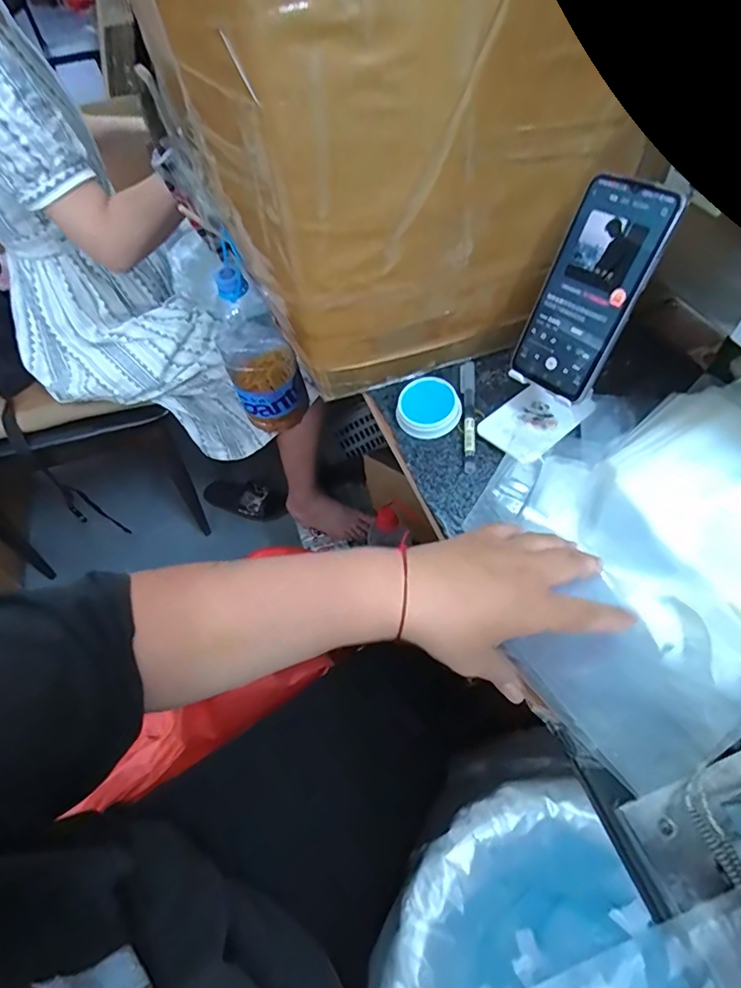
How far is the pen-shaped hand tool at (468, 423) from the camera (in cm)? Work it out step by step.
Opposite edges: (467, 361), (469, 473)
Real span across the line of sight ≈ 11.2 cm
Span in the image = √((469 - 467)² + (473 - 361)²) = 112 px
Focal length ≈ 510 px
Depth = focal length · real span / span in the image = 510 · 11.2 / 112 = 51.0 cm
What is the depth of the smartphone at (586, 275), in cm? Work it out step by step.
Opposite edges: (644, 181), (542, 389)
Real span across the line of sight ≈ 18.8 cm
Span in the image = √((644 - 542)² + (389 - 181)²) = 232 px
Depth = focal length · real span / span in the image = 510 · 18.8 / 232 = 41.3 cm
